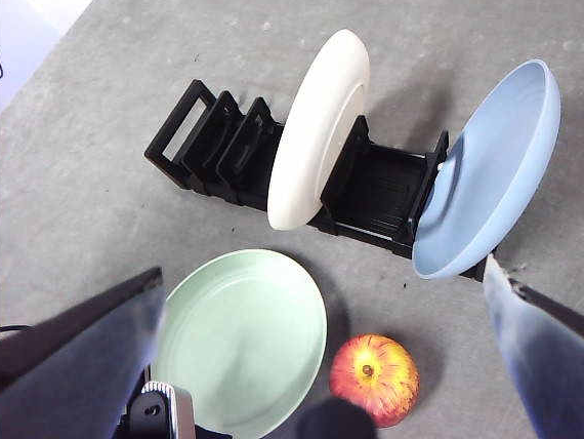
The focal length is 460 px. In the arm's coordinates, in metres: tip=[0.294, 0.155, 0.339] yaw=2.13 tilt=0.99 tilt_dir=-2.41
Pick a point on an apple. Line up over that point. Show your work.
Apple: pixel (373, 378)
Going straight down, the gripper lands at: (423, 430)
Gap right in the picture ≈ -0.031 m
Gap up in the picture ≈ 0.030 m
Picture right, in the arm's axes = (cos(yaw), sin(yaw)) = (cos(2.13), sin(2.13)) = (-0.531, 0.848)
Picture up, in the arm's axes = (-sin(yaw), cos(yaw)) = (-0.848, -0.531)
Move = gap right × picture right + gap up × picture up = -0.031 × (-0.531, 0.848) + 0.030 × (-0.848, -0.531) = (-0.009, -0.042) m
Target = tip + move = (0.294, 0.155) + (-0.009, -0.042) = (0.285, 0.113) m
Distance to move = √((-0.009)² + (-0.042)²) = 0.043 m
Lined up before the move (within 0.02 m)? 0.043 ≥ 0.02, so no
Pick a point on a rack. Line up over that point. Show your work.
Rack: pixel (373, 188)
Going straight down, the gripper lands at: (423, 430)
Gap right in the picture ≈ -0.027 m
Gap up in the picture ≈ 0.239 m
Picture right, in the arm's axes = (cos(yaw), sin(yaw)) = (cos(2.13), sin(2.13)) = (-0.531, 0.848)
Picture up, in the arm's axes = (-sin(yaw), cos(yaw)) = (-0.848, -0.531)
Move = gap right × picture right + gap up × picture up = -0.027 × (-0.531, 0.848) + 0.239 × (-0.848, -0.531) = (-0.188, -0.150) m
Target = tip + move = (0.294, 0.155) + (-0.188, -0.150) = (0.106, 0.005) m
Distance to move = √((-0.188)² + (-0.150)²) = 0.241 m
Lined up before the move (within 0.02 m)? 0.241 ≥ 0.02, so no
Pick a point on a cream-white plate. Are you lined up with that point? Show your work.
Cream-white plate: pixel (317, 131)
Going straight down, the gripper lands at: (423, 430)
Gap right in the picture ≈ -0.044 m
Gap up in the picture ≈ 0.180 m
Picture right, in the arm's axes = (cos(yaw), sin(yaw)) = (cos(2.13), sin(2.13)) = (-0.531, 0.848)
Picture up, in the arm's axes = (-sin(yaw), cos(yaw)) = (-0.848, -0.531)
Move = gap right × picture right + gap up × picture up = -0.044 × (-0.531, 0.848) + 0.180 × (-0.848, -0.531) = (-0.129, -0.133) m
Target = tip + move = (0.294, 0.155) + (-0.129, -0.133) = (0.165, 0.022) m
Distance to move = √((-0.129)² + (-0.133)²) = 0.185 m
Lined up (within 0.02 m)? 0.185 ≥ 0.02, so no
